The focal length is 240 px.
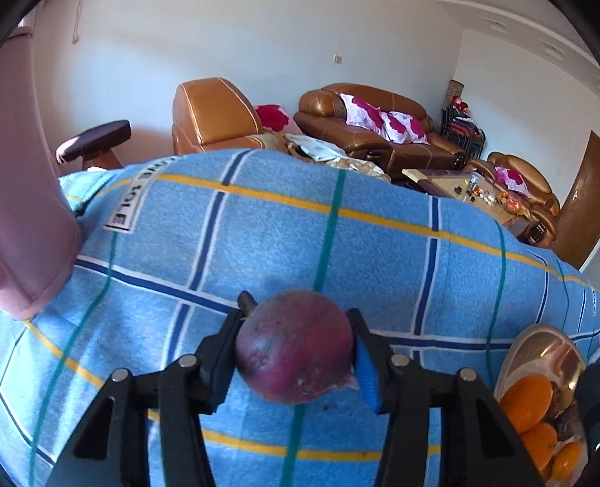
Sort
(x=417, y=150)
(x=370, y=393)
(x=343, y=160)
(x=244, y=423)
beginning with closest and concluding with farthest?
(x=370, y=393)
(x=244, y=423)
(x=343, y=160)
(x=417, y=150)

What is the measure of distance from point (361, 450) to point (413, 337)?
0.283 feet

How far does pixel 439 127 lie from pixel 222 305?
434.4cm

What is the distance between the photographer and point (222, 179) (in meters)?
0.163

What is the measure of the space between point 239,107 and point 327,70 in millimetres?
1753

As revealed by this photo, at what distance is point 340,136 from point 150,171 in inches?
72.18

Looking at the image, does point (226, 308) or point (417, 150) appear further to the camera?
point (417, 150)

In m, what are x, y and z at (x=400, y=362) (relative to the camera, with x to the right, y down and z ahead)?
(0.036, 0.042, 0.072)

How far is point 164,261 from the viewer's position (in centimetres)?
14.5

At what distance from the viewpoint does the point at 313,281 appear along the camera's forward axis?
15.3 cm

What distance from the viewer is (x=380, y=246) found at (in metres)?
0.158

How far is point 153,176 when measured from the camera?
0.162 m

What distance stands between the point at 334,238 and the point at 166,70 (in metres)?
2.161

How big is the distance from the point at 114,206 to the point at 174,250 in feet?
0.260

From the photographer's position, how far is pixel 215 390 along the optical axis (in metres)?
0.065

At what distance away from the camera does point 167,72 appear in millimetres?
1372

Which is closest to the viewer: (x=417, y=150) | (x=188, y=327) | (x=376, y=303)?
(x=188, y=327)

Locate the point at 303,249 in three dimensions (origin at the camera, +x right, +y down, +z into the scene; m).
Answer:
(0.002, 0.004, 0.156)

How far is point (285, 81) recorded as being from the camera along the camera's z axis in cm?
193.7

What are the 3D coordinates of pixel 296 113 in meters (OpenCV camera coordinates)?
(-0.031, -1.335, 2.205)

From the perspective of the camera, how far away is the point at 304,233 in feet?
0.519

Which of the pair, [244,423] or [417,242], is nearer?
[244,423]

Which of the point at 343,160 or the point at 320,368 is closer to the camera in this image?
the point at 320,368
